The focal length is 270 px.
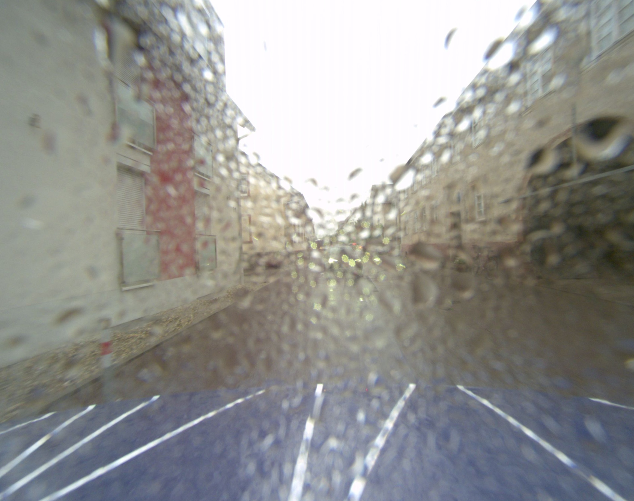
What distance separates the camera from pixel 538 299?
6.58m

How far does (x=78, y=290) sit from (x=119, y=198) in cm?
195

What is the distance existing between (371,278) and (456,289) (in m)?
4.08

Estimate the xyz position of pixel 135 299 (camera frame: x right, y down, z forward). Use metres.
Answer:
(-3.66, 0.98, 5.59)

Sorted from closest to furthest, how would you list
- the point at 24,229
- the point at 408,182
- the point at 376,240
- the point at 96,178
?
the point at 24,229, the point at 96,178, the point at 408,182, the point at 376,240

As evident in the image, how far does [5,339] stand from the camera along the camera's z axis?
351 cm

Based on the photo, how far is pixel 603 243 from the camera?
8097mm

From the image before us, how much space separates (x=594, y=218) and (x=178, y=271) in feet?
39.5

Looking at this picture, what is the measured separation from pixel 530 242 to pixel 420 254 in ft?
34.3

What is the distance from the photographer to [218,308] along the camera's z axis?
7.36 m

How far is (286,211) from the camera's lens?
18971 millimetres

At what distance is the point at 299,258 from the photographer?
23.1m

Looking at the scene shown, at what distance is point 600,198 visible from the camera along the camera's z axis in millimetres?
7324

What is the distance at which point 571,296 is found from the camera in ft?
22.2

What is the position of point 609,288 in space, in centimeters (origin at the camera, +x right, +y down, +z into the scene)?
(736, 95, 679)

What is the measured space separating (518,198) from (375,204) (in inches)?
1299

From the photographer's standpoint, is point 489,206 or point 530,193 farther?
point 489,206

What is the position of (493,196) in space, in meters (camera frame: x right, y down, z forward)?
(6.19, -1.89, 9.45)

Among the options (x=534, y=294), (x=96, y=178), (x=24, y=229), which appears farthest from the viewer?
(x=534, y=294)

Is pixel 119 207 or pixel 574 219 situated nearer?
pixel 119 207

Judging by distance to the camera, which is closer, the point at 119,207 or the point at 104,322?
the point at 104,322

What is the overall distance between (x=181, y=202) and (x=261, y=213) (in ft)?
40.0

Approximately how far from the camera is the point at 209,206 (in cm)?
860
